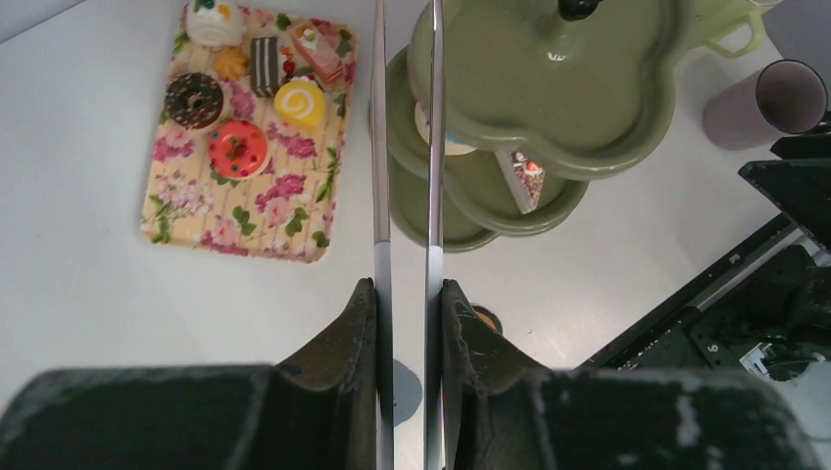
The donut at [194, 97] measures 6 cm across.
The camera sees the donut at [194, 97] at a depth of 48 cm.
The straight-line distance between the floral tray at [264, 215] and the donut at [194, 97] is 16 cm.
